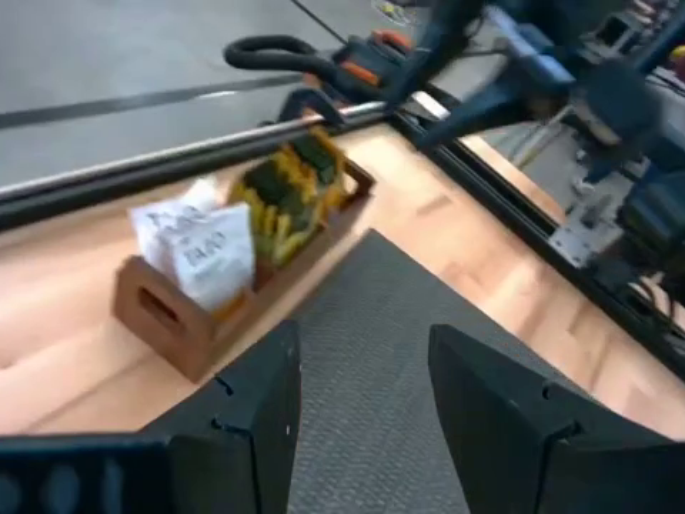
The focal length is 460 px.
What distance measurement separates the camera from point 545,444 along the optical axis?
0.061 metres

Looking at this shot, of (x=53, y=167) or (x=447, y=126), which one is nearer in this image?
(x=447, y=126)

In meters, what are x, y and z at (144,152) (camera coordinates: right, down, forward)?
(-0.749, -0.397, 1.727)

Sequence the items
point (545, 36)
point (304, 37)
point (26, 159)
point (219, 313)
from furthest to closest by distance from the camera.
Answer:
point (304, 37) > point (26, 159) > point (219, 313) > point (545, 36)

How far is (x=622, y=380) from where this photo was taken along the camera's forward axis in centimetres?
51.6

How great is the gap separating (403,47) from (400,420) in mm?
1646

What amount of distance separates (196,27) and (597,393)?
2.695 metres

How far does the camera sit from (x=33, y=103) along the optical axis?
1642mm

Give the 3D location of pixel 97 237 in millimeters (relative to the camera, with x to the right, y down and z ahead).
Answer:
(-188, -15, 349)

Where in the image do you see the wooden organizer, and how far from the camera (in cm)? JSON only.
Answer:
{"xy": [167, 321], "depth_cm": 28.9}

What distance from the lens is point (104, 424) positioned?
268 mm

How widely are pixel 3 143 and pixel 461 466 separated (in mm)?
1830

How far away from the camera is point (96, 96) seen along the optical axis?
1.817 meters

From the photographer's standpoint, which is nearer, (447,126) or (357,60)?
(447,126)

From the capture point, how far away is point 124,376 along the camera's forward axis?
0.955 feet

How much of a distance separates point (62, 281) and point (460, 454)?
31.3cm

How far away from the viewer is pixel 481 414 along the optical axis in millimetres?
79

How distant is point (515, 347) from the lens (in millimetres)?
474
